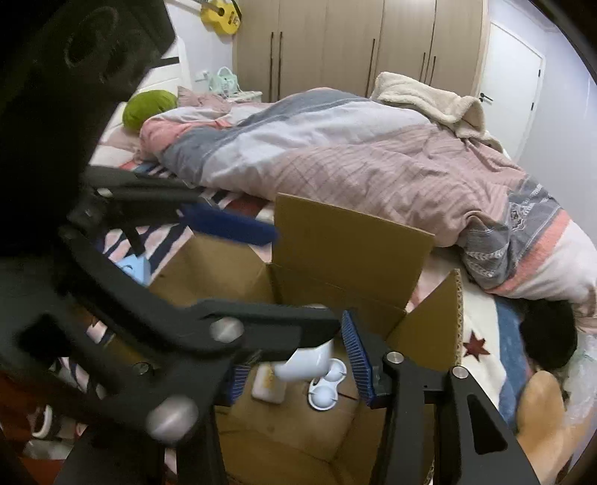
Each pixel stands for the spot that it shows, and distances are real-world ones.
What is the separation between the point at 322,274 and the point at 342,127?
1.349ft

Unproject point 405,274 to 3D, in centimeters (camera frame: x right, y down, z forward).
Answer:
(8.4, 1.6, 16.4)

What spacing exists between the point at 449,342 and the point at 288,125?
0.508 m

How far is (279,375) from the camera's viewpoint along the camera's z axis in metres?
0.157

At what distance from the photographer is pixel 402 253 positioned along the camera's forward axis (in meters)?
0.159

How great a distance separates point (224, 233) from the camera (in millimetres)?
134

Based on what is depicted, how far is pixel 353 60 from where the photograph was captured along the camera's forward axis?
1295 millimetres

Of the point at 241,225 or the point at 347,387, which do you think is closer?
the point at 241,225

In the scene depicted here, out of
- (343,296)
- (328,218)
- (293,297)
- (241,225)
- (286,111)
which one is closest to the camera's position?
(241,225)

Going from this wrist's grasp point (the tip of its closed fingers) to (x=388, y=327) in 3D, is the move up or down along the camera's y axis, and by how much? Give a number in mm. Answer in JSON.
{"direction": "down", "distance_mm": 32}

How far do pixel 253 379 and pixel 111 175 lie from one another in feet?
0.785

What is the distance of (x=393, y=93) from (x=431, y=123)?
6.03 inches

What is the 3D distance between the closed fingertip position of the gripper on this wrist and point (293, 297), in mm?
108

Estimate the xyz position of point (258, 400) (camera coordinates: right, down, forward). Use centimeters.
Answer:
(-4.4, 16.3, 21.7)

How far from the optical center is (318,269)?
0.200 metres

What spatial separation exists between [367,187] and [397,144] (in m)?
0.225

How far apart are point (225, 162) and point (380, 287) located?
40.0cm

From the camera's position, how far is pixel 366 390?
6.5 cm

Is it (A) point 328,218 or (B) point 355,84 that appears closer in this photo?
(A) point 328,218

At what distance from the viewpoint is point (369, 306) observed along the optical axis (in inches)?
7.69

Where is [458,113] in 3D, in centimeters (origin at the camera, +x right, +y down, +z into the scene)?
(51.2, -44.7, 49.1)

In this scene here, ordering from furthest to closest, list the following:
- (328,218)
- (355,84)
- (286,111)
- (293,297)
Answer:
(355,84), (286,111), (293,297), (328,218)

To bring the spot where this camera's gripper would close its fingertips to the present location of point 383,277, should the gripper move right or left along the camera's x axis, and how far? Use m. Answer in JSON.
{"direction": "right", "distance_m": 0.068}

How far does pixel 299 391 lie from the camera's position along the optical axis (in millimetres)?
223

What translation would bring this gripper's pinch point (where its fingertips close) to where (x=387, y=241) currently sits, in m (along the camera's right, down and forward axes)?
(0.065, -0.045, 0.031)

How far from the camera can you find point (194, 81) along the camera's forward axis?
1.251 metres

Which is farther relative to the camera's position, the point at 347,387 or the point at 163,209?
the point at 347,387
